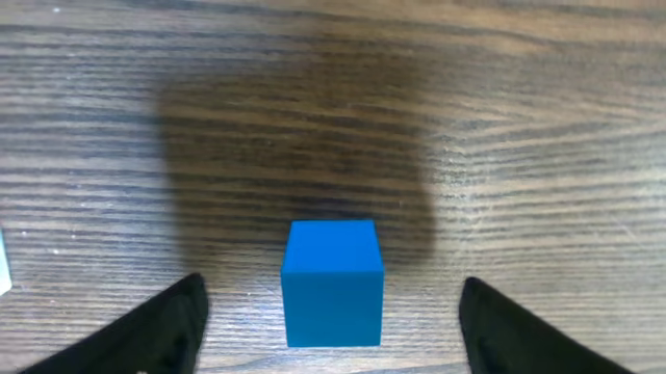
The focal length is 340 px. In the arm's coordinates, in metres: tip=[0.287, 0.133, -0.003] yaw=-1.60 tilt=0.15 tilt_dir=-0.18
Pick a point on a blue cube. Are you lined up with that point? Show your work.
Blue cube: at (331, 266)
Where the gripper would land: (332, 295)
Offset right in the image ~ 0.000 m
Offset up in the image ~ 0.016 m
Image right, in the arm's axes = (cos(yaw), sin(yaw)) = (cos(-1.60), sin(-1.60)) = (-0.029, -1.000)
Image up, in the arm's axes = (-sin(yaw), cos(yaw)) = (1.000, -0.029)
Move = offset right * image right + offset up * image up = 0.000 * (-0.029, -1.000) + 0.016 * (1.000, -0.029) = (0.016, 0.000) m
Target = tip + move = (0.287, 0.133) + (0.016, 0.000) = (0.303, 0.133) m
Length of the move = sqrt(0.016**2 + 0.000**2) = 0.016 m
Lined up (within 0.02 m)? 0.016 < 0.02, so yes
